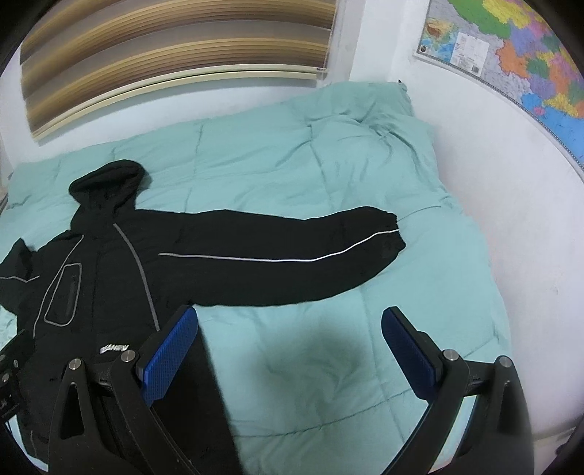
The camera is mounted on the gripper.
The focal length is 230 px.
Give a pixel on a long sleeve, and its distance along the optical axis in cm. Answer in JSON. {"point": [292, 256], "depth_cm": 44.6}
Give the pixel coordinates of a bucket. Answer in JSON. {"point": null}
